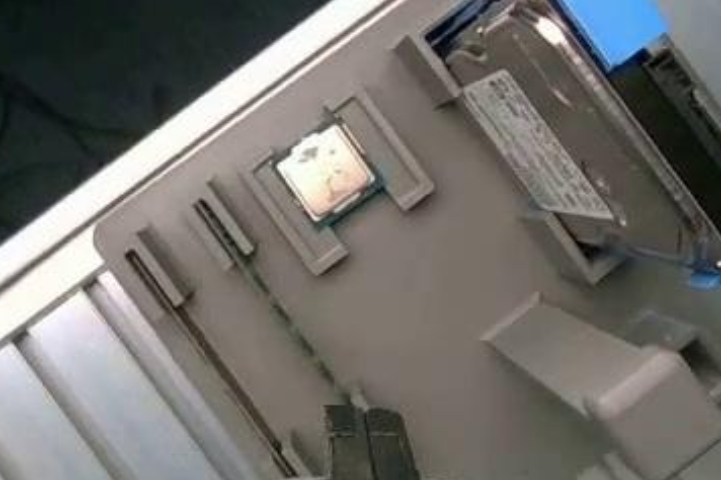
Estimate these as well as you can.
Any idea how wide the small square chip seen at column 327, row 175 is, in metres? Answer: About 0.036 m
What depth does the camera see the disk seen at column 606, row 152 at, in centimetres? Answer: About 23.8 cm
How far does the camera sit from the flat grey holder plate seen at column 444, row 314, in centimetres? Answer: About 35.9 cm
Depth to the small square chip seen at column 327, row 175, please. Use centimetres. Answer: About 34.9 cm
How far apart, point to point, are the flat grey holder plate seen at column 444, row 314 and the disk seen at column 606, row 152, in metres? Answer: About 0.145 m
